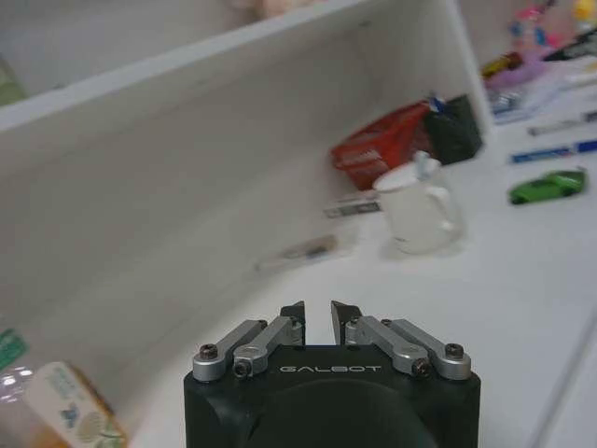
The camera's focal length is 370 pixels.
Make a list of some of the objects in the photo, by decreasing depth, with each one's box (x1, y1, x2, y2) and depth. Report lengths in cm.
1. black pouch: [423, 95, 483, 165]; 69.4 cm
2. white mug: [374, 160, 464, 254]; 44.6 cm
3. green toy car: [508, 169, 588, 205]; 43.3 cm

